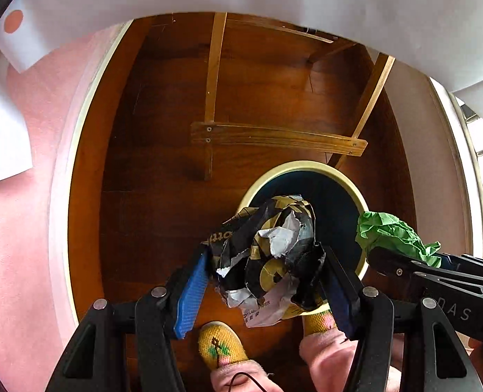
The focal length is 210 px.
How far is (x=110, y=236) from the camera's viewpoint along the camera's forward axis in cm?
52.1

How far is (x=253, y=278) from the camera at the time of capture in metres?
0.10

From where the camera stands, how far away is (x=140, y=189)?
56.2 centimetres

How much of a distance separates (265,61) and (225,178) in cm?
51.3

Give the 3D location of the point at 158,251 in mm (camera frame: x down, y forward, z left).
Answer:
(148, 538, 230)

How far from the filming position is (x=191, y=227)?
56.4 centimetres

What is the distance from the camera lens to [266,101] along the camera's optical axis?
2.224 ft

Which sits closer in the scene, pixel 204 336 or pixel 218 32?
pixel 218 32

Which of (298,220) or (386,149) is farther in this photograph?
(386,149)

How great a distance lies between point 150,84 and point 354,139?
0.68 m

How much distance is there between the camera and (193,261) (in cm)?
9.7

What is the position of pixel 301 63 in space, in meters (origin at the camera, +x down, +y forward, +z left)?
(-0.557, 0.742, -0.239)

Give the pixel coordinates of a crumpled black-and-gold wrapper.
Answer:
[271, 248]

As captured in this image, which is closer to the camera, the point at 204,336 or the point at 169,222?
the point at 204,336

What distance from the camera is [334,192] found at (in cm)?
39.8

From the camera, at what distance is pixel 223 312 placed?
515 millimetres

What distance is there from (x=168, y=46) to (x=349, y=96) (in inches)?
30.85

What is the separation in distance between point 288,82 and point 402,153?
51.8 cm
